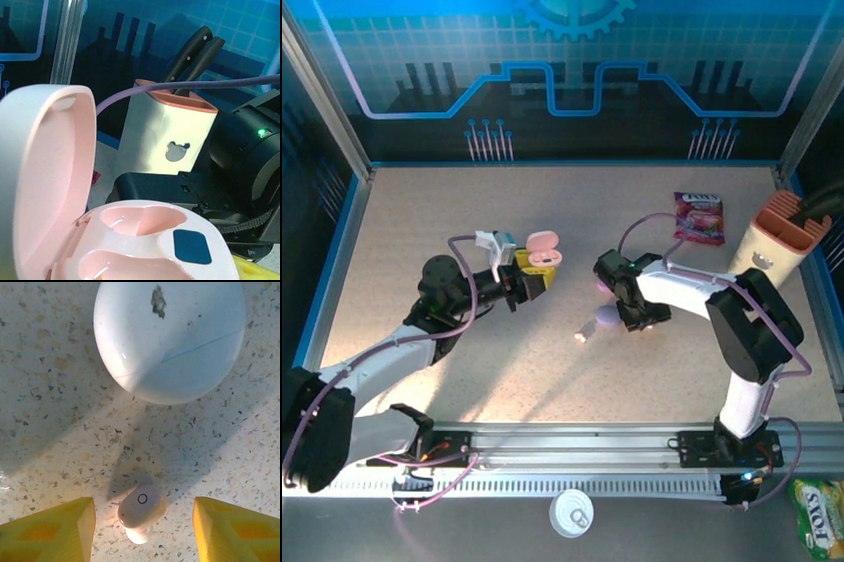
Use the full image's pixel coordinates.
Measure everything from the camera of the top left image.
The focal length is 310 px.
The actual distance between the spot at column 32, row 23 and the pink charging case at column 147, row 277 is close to 30.2 in.
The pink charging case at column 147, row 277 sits 2.5 in from the camera.
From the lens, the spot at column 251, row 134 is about 8.1 in away.
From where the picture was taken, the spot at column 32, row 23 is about 28.6 in away.
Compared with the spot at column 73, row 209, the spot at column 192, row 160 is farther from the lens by 19.4 in.
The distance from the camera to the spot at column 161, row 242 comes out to 2.8 in.
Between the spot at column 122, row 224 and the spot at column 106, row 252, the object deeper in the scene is the spot at column 122, row 224.
